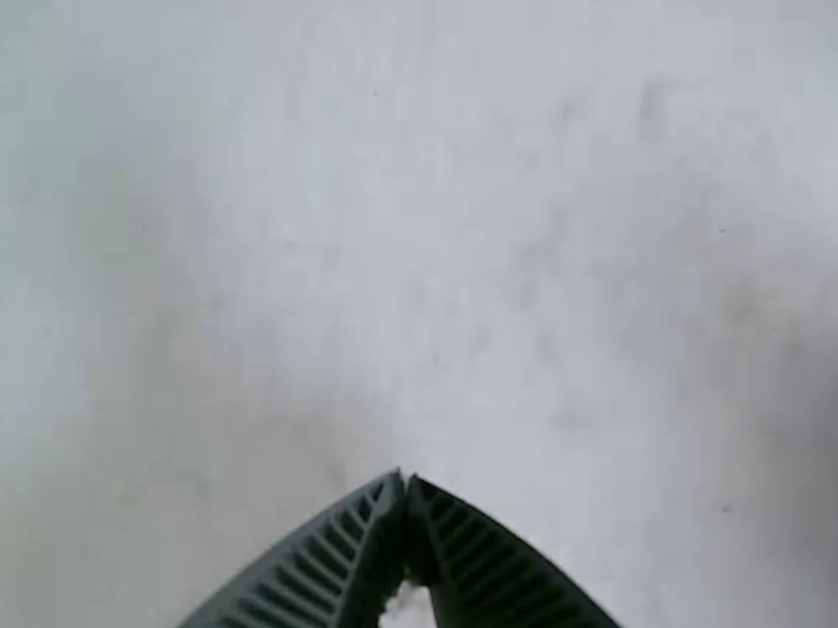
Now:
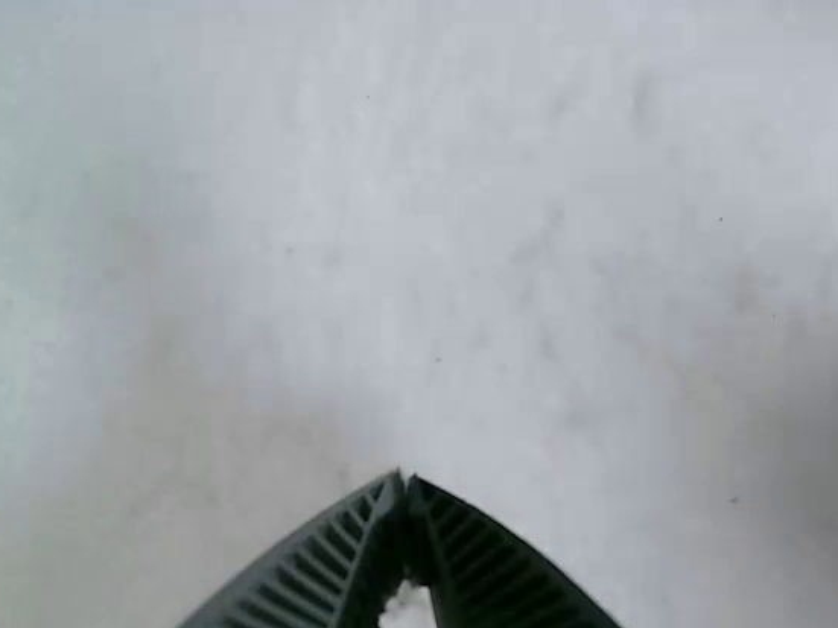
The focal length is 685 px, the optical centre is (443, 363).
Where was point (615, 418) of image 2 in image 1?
[612, 424]
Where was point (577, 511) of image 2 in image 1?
[572, 515]
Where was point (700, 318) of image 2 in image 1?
[699, 326]
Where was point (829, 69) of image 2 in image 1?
[833, 82]
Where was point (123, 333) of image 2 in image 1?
[119, 325]
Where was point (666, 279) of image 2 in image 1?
[667, 286]
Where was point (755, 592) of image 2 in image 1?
[746, 600]
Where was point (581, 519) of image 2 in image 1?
[576, 523]
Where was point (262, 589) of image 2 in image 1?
on the gripper
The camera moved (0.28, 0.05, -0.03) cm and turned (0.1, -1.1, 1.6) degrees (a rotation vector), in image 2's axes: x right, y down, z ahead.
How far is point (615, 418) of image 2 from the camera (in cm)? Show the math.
In image 1: (612, 424)
Lens distortion: small
Corrected for the turn = (612, 424) rotated by (-0.1, 1.1, -1.6) degrees = (628, 421)
Shift in x = 628 - 615 = 13 px
Pixels from centre = 628 - 443 = 185 px
Depth = (focal length × move right - pixels from centre × move ahead) / shift = (685 × 0.28 - 185 × (-0.03)) / 13 = (191.8 - (-5.55)) / 13 = 197.35 / 13 = 15.2 cm
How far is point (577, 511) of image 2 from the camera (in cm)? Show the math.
In image 1: (572, 515)
Lens distortion: small
Corrected for the turn = (572, 515) rotated by (-0.1, 1.1, -1.6) degrees = (590, 513)
Shift in x = 590 - 577 = 13 px
Pixels from centre = 590 - 443 = 147 px
Depth = (focal length × move right - pixels from centre × move ahead) / shift = (685 × 0.28 - 147 × (-0.03)) / 13 = (191.8 - (-4.41)) / 13 = 196.21 / 13 = 15.1 cm
